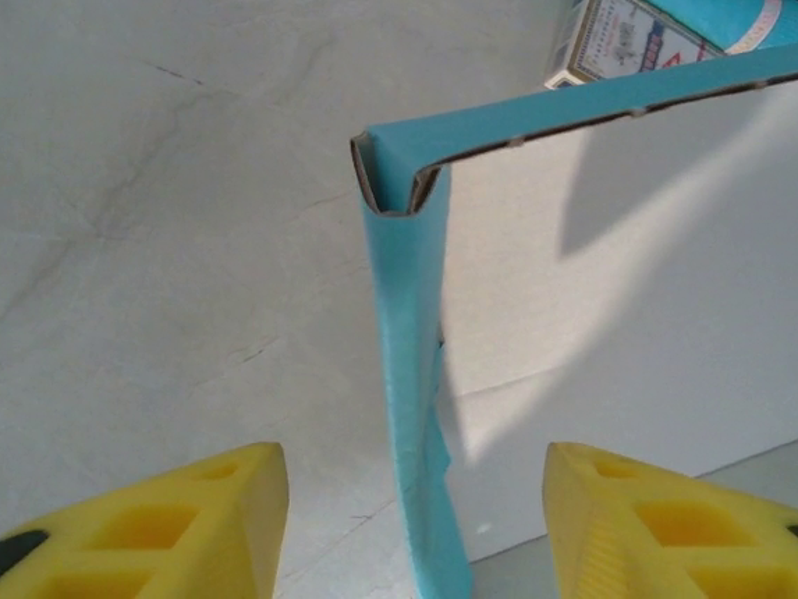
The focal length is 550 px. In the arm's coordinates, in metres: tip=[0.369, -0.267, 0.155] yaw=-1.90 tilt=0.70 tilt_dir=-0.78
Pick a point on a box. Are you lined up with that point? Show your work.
Box: pixel (616, 34)
Where the gripper would land if it went straight down: (297, 408)
Error right in the picture ~ 0.144 m
Error up in the picture ~ 0.174 m
Picture right, in the arm's axes = (cos(yaw), sin(yaw)) = (cos(-1.90), sin(-1.90)) = (-0.323, -0.946)
Picture up, in the arm's axes = (-sin(yaw), cos(yaw)) = (0.946, -0.323)
Move = error right * picture right + error up * picture up = 0.144 * (-0.323, -0.946) + 0.174 * (0.946, -0.323) = (0.118, -0.192) m
Target = tip + move = (0.369, -0.267) + (0.118, -0.192) = (0.487, -0.459) m
Distance to move = sqrt(0.118**2 + (-0.192)**2) = 0.225 m
Lined up (within 0.02 m)? 0.225 >= 0.02, so no
